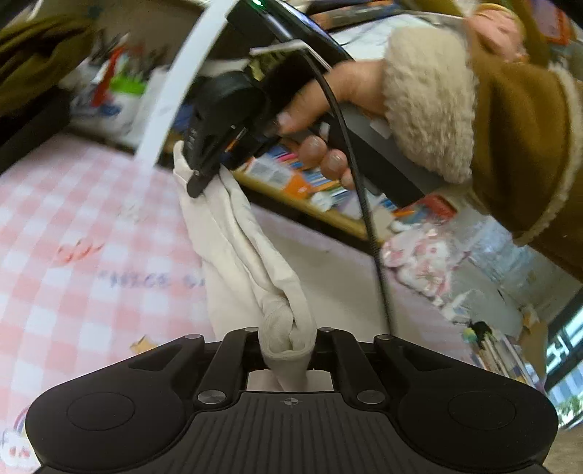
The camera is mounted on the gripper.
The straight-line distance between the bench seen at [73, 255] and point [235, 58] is 0.40 m.
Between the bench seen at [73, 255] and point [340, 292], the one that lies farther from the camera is point [340, 292].
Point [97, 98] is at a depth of 0.33 m.
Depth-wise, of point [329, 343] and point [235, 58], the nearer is point [329, 343].
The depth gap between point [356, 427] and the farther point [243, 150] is 0.15 m.
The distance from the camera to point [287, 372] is 0.10 m.
